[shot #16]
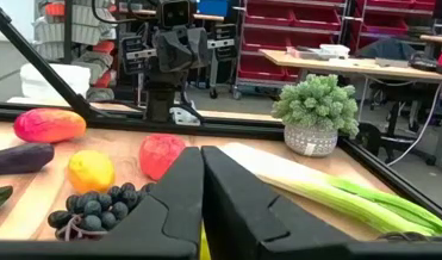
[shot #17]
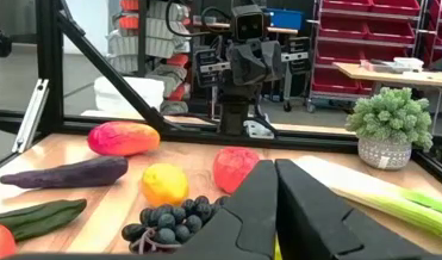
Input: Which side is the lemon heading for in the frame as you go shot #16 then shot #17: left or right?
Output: Right
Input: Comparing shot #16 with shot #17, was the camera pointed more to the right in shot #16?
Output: Yes
